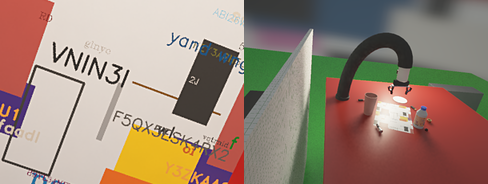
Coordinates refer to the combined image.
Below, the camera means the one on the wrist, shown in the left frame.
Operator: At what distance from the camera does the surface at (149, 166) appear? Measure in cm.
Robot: approximately 24.6 cm
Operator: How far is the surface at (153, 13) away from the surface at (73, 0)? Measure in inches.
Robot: approximately 1.8 in
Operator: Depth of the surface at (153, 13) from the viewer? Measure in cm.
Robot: approximately 22.4 cm
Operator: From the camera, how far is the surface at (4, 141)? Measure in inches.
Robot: approximately 9.3 in
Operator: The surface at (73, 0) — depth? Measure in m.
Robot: approximately 0.219 m
